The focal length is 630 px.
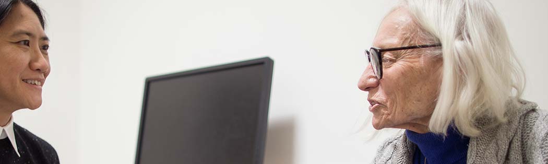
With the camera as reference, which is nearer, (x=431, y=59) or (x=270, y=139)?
(x=431, y=59)

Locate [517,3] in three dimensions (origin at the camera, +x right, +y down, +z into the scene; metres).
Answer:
(0.71, -0.23, 1.86)

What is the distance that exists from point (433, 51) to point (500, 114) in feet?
0.58

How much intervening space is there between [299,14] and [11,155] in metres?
1.21

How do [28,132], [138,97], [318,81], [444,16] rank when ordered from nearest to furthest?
[444,16] < [28,132] < [318,81] < [138,97]

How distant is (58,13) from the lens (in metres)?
3.09

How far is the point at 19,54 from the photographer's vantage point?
147 cm

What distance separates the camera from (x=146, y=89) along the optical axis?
2.66 m

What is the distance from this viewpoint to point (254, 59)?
2.26 meters

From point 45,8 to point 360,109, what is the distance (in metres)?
1.72

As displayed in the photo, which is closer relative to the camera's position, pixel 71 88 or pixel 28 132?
pixel 28 132

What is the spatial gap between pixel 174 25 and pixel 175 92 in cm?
40

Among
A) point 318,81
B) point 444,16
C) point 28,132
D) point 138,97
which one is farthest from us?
point 138,97

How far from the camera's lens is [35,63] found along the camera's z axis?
4.94 feet

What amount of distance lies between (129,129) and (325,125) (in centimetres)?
108

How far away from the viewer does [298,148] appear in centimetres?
231

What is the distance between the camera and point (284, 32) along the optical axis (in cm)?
241

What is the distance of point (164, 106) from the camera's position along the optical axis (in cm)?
257

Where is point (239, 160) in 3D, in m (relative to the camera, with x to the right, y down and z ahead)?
(-0.12, 0.28, 2.24)

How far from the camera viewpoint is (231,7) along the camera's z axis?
2.61m

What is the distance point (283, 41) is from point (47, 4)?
1326 millimetres

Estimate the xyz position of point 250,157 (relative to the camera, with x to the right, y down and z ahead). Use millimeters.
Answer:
(-83, 268, 2202)
